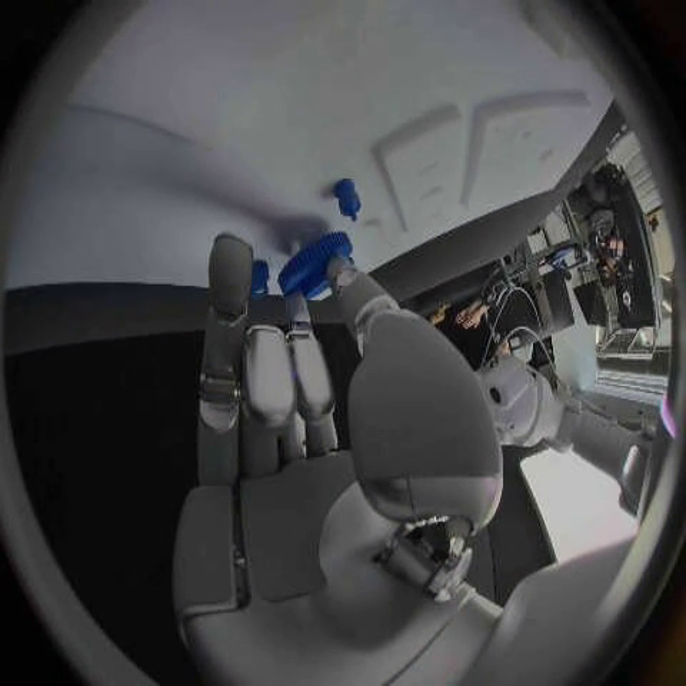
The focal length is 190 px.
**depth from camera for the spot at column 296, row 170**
Somewhere near 8.3 centimeters.

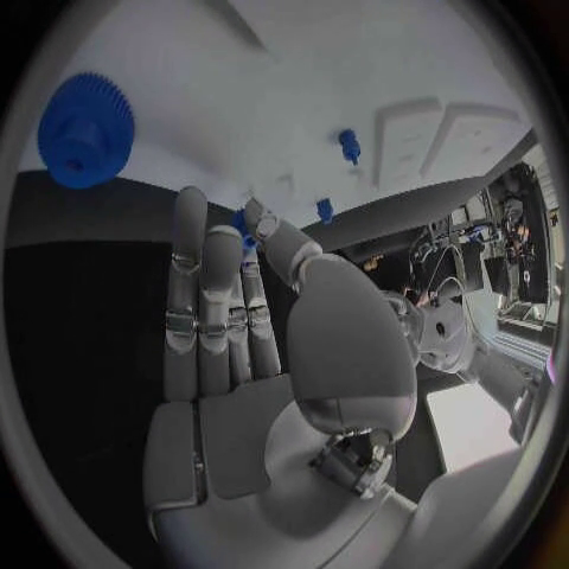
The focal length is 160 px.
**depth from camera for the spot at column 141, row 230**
Somewhere near 15.0 centimeters.

